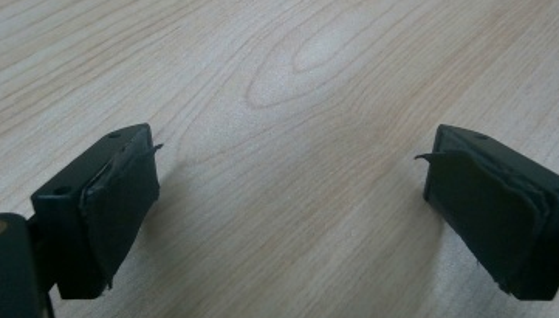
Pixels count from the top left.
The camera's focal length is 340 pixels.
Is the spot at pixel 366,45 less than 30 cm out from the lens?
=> yes
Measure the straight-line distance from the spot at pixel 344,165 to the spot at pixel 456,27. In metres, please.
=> 0.077 m
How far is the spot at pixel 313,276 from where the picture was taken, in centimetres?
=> Depth: 9.6 cm.
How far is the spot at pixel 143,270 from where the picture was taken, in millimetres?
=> Somewhere near 94 mm.
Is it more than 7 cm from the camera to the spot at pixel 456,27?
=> yes
